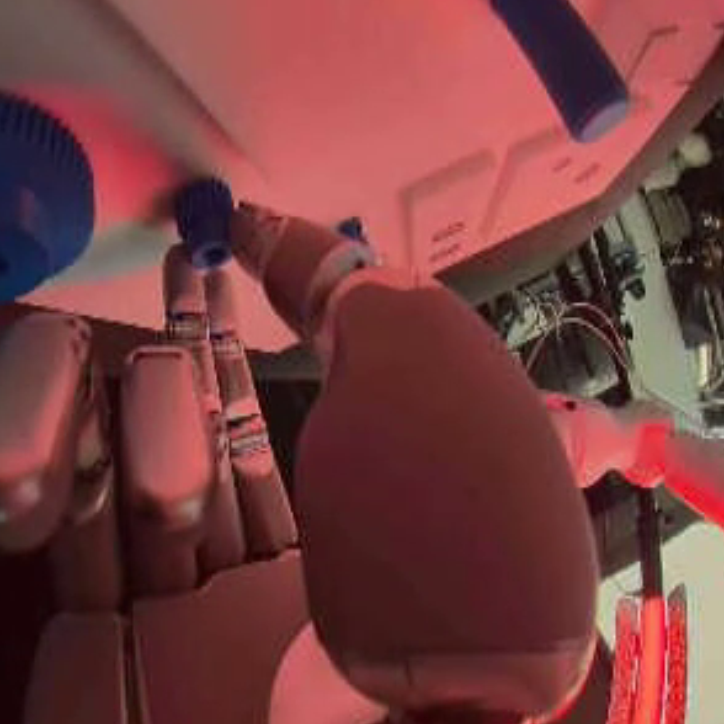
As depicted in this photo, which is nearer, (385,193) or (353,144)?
(353,144)

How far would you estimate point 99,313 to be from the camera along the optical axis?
0.132 metres

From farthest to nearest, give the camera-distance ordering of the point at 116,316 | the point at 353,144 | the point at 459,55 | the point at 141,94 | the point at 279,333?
the point at 279,333 → the point at 116,316 → the point at 353,144 → the point at 459,55 → the point at 141,94

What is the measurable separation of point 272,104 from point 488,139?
11.1 cm

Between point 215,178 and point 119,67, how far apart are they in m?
0.052

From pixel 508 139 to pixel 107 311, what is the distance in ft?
0.704

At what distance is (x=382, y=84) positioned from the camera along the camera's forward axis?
0.281 feet

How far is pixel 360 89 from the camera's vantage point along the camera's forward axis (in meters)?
0.085

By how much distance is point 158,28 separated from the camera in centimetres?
4.2

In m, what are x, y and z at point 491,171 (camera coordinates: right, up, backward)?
(0.071, 0.080, -0.161)

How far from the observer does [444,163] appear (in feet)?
0.485

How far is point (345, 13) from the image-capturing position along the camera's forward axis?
59 millimetres

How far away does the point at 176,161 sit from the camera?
83mm

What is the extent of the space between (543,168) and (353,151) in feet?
0.433

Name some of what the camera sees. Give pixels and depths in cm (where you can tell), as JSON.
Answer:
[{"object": "blue cylinder", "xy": [555, 43]}, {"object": "board", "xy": [387, 48], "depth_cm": 7.3}, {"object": "small blue peg", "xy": [205, 217], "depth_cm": 10.0}]

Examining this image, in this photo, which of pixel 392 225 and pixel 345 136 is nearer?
pixel 345 136

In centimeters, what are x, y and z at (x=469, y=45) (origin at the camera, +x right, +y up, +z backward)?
(3.5, 7.4, -8.0)

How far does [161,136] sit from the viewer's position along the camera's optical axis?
0.072 meters
